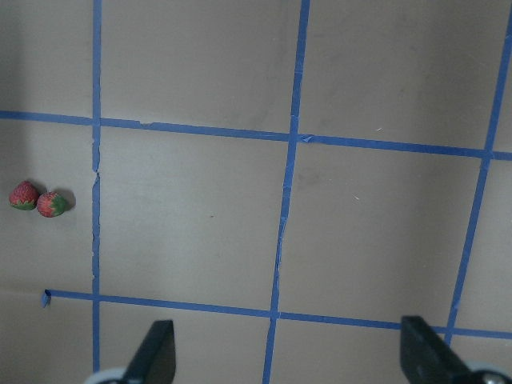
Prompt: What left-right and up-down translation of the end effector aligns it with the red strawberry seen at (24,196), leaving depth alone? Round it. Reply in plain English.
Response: The alignment correction needed for the red strawberry seen at (24,196) in the gripper frame is 12 inches to the left and 1 inch up.

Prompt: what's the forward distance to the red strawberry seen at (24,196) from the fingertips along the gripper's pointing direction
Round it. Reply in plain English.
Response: Ignoring sideways offset, the red strawberry seen at (24,196) is ahead of the fingertips along the tool axis by 12 inches.

